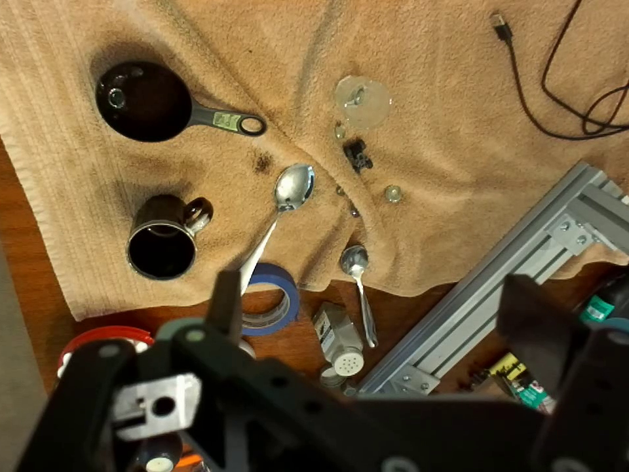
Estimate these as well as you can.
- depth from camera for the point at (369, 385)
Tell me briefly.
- The point at (369, 385) is at a depth of 0.775 m.
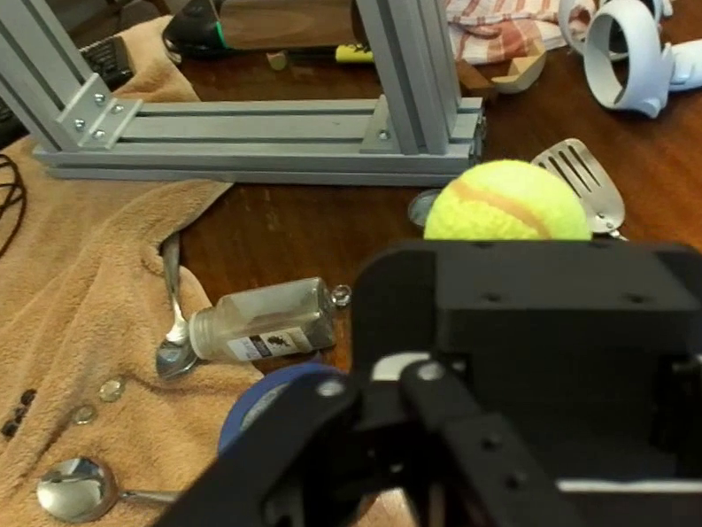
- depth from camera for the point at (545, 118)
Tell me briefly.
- The point at (545, 118) is at a depth of 0.602 m.
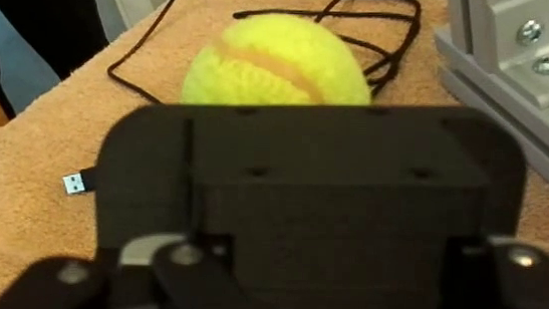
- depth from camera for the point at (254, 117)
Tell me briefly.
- The point at (254, 117) is at a depth of 0.166 m.
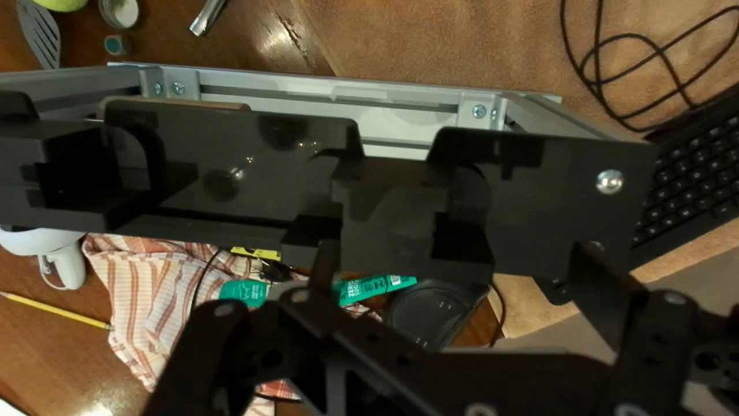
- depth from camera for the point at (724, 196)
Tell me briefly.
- The point at (724, 196) is at a depth of 0.466 m.
